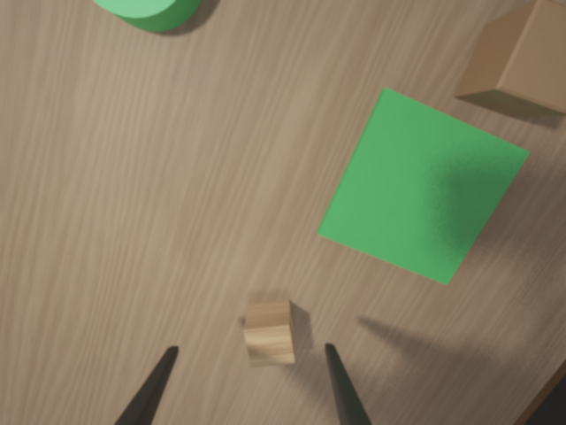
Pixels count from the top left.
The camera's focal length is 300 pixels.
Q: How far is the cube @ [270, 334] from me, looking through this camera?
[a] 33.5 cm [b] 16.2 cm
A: [b]
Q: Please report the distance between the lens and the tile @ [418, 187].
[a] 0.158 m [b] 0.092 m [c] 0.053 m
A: [a]
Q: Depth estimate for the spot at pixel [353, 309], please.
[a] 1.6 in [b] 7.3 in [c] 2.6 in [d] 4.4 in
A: [b]
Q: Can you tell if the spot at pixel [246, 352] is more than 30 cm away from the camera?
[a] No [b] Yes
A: [a]
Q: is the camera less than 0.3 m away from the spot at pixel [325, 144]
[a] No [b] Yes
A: [b]
